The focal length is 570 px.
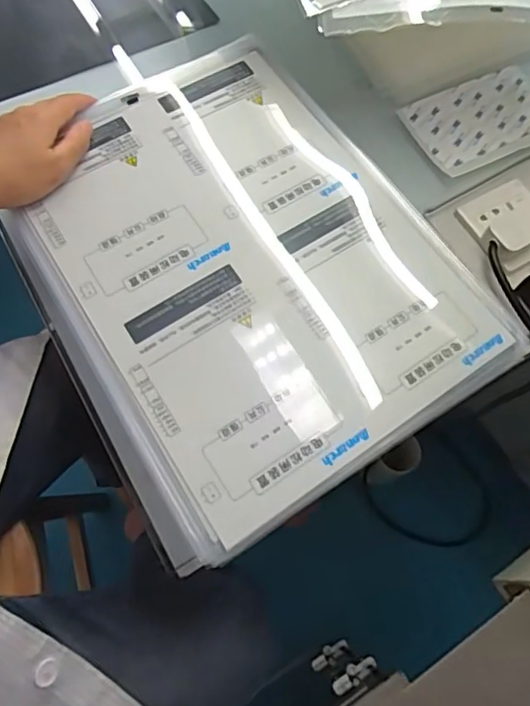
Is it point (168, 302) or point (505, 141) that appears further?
point (505, 141)

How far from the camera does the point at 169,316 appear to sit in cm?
44.4

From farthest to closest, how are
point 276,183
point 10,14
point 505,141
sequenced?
point 10,14 > point 505,141 > point 276,183

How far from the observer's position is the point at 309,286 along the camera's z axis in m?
0.46

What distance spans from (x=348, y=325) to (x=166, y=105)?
0.27 meters

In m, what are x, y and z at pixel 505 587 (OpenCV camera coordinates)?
(0.192, 0.186, 0.499)

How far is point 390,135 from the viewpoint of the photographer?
2.077ft

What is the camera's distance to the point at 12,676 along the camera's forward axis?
0.44m

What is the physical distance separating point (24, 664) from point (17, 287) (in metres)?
1.26

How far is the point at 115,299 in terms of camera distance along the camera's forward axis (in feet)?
1.47

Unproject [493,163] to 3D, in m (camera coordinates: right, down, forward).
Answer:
(0.247, -0.207, 0.618)

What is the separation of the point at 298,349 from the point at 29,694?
333mm

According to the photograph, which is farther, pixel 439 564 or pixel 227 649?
pixel 439 564

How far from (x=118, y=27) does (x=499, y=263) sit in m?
1.46

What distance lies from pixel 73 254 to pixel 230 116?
19.7 centimetres

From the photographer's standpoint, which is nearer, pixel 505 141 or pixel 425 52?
pixel 425 52

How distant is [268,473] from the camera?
1.353 feet

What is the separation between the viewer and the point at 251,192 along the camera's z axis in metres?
0.49

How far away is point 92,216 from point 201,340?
146 mm

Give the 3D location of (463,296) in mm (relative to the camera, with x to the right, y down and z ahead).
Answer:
(161, -48, 477)

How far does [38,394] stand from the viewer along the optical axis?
22.77 inches

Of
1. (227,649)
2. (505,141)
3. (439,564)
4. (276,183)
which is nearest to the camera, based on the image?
(276,183)

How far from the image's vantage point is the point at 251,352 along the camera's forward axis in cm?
44.2
